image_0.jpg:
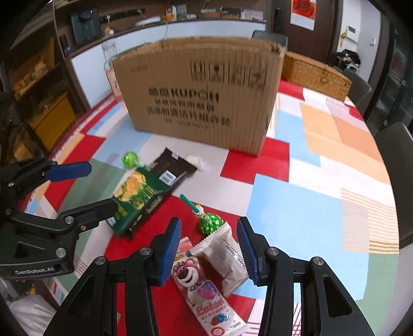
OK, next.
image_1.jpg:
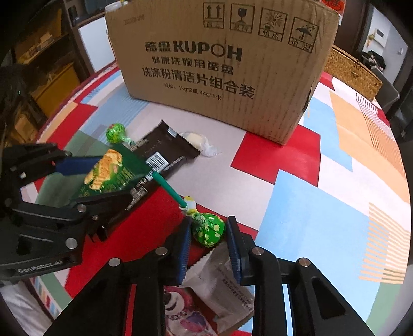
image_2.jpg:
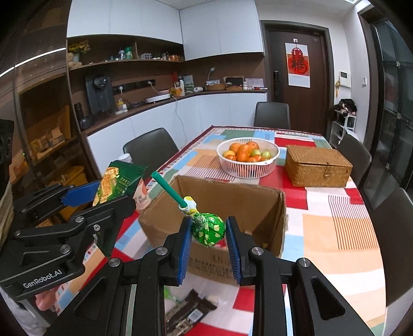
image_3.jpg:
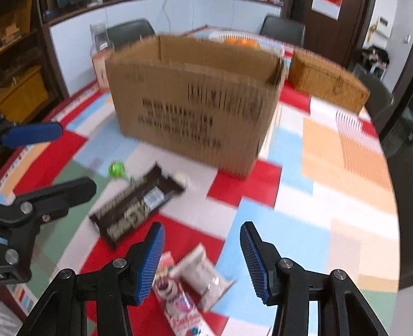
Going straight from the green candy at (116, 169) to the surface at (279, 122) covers 325 millimetres.
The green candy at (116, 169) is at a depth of 258 millimetres.
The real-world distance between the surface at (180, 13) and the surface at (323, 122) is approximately 1759 millimetres.
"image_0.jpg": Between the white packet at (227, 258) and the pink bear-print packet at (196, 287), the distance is 44 millimetres.
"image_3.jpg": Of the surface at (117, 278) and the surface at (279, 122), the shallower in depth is the surface at (117, 278).
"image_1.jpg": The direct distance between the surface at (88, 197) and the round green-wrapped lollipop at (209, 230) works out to 89 millimetres.
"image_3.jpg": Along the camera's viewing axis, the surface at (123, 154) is 302 millimetres out.
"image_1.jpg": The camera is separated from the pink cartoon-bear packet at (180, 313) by 87 millimetres.
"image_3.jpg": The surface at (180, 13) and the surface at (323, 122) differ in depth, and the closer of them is the surface at (323, 122).
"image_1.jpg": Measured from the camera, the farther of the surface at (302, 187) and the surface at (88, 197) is the surface at (302, 187).
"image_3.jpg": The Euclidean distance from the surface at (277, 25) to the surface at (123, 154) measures 1680 millimetres.
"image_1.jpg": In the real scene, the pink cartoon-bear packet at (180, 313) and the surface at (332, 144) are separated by 255 millimetres, point to point.
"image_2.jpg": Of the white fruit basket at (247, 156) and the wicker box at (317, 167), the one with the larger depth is the white fruit basket.
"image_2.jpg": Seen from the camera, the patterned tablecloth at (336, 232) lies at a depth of 311 millimetres.
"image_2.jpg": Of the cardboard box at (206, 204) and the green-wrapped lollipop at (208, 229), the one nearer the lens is the green-wrapped lollipop.
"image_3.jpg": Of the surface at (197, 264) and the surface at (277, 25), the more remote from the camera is the surface at (277, 25).
